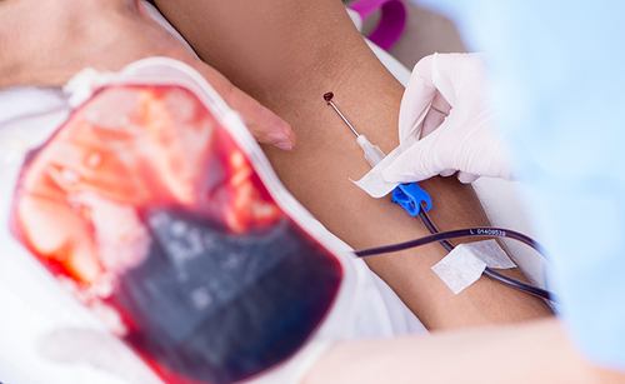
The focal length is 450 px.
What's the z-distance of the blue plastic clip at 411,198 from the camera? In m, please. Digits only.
0.298
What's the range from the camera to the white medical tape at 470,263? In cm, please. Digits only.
29.1
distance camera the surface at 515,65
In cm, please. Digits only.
16.3
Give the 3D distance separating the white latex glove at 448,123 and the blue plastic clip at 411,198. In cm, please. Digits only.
5.7
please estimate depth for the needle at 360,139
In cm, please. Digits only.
31.9
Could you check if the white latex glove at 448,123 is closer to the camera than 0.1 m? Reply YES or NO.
NO.
